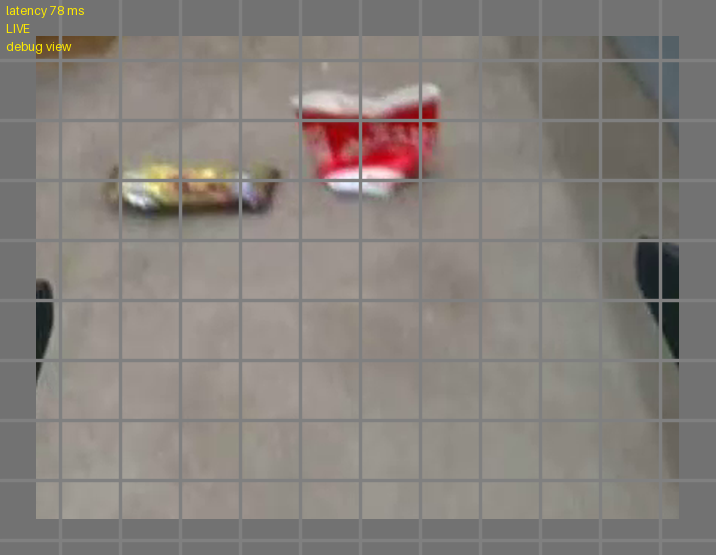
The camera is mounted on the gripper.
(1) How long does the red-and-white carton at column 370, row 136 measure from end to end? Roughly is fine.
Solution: approximately 0.15m
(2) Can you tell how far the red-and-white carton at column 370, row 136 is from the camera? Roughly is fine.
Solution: approximately 0.81m
